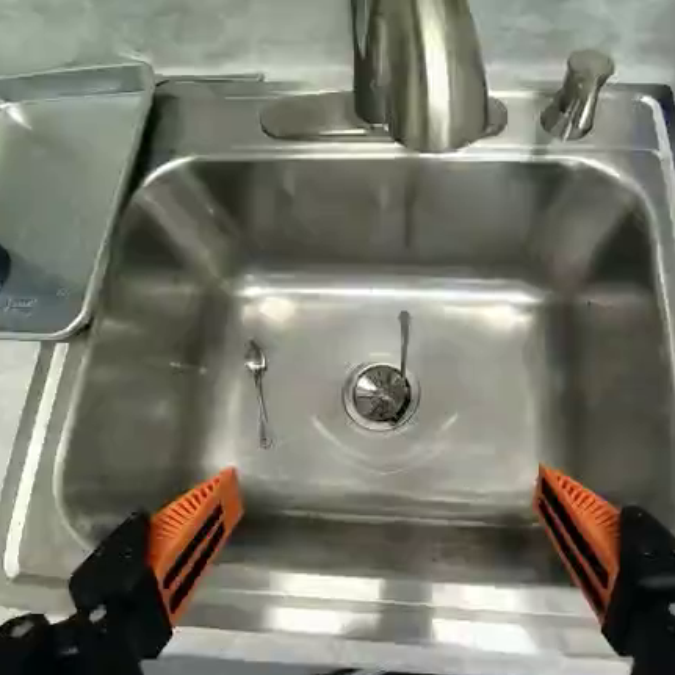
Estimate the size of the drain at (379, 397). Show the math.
Actual span: about 10.7 cm
Edge pixels: (343, 397), (417, 397)
Apparent span = 417 - 343 = 74 px
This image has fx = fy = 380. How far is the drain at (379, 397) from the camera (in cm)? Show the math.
Distance from the camera = focal length * actual span / apparent span = 380 * 10.7 / 74 = 54.9 cm
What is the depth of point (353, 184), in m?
0.422
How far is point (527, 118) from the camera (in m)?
0.387
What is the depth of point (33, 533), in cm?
31.6
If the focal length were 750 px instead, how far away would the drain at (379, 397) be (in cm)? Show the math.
Distance from the camera = focal length * actual span / apparent span = 750 * 10.7 / 74 = 108.4 cm
